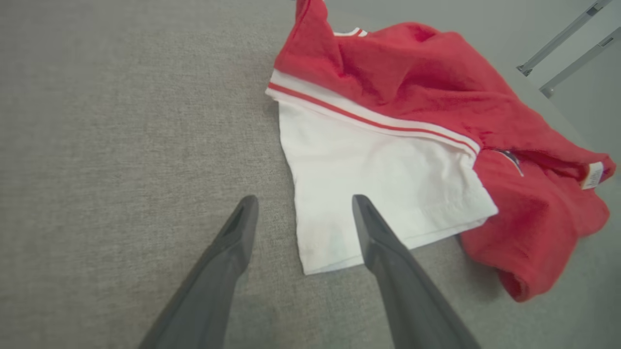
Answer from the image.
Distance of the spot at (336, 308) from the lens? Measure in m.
0.118 metres

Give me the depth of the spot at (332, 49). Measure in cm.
13.5 centimetres

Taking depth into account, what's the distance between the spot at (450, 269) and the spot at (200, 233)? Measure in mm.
149 millimetres

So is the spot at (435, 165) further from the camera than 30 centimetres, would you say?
No

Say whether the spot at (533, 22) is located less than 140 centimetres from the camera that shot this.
Yes

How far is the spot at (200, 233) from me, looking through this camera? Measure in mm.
111 millimetres

